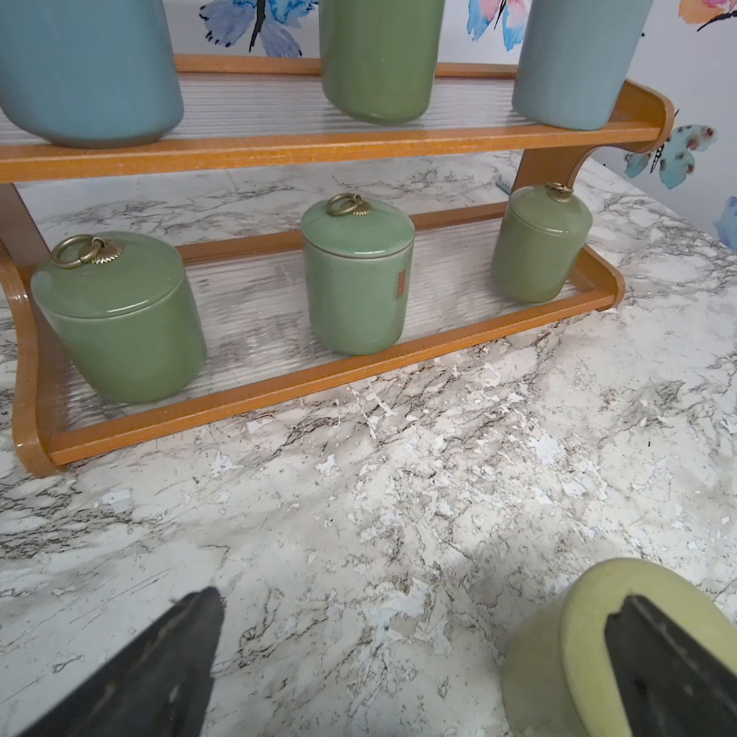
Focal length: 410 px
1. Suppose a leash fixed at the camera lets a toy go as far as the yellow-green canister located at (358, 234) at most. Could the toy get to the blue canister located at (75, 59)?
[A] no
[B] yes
[B]
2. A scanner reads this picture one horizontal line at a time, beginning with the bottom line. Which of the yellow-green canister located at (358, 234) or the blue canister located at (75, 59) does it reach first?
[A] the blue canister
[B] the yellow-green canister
[B]
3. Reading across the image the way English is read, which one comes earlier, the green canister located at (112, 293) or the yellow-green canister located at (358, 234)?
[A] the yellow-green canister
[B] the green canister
[B]
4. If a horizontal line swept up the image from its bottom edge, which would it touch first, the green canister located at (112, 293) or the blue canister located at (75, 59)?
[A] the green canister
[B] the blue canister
[A]
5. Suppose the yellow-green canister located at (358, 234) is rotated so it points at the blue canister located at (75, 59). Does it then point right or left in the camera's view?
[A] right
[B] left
[B]
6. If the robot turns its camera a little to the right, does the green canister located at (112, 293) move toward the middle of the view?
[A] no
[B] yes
[A]
